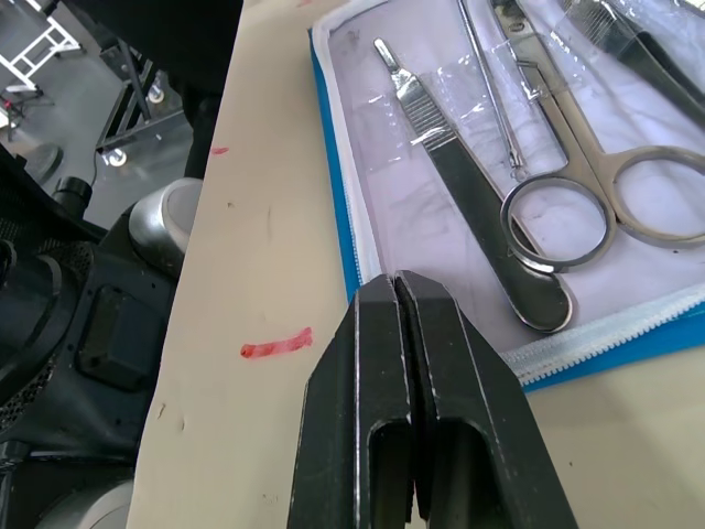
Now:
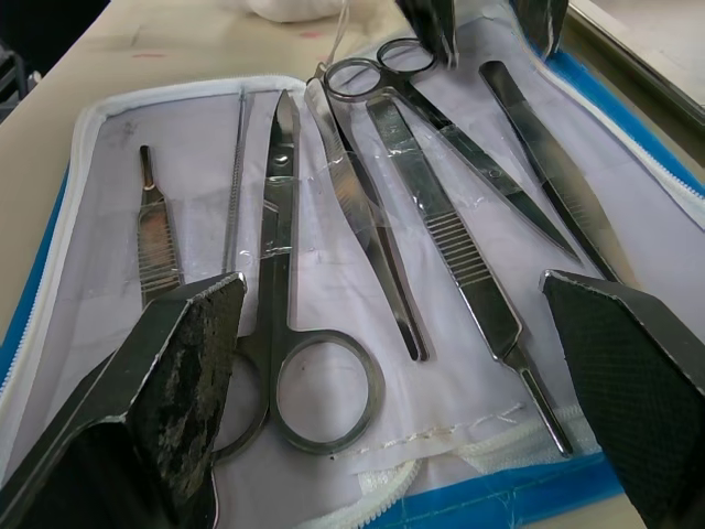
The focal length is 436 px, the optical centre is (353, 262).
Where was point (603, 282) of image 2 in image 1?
out of view
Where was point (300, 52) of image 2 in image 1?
out of view
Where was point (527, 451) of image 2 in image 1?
out of view
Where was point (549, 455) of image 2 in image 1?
out of view
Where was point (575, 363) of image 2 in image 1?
out of view
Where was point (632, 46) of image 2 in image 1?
out of view
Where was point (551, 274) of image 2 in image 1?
out of view
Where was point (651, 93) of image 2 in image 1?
out of view
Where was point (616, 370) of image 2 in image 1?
on the gripper
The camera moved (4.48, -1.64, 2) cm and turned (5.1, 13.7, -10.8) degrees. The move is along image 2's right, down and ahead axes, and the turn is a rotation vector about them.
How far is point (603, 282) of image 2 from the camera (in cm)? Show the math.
In image 1: out of view, so can't triangulate
Estimated depth ≈ 8.4 cm
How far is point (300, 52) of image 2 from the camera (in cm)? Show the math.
In image 1: out of view, so can't triangulate
Estimated depth ≈ 19.7 cm
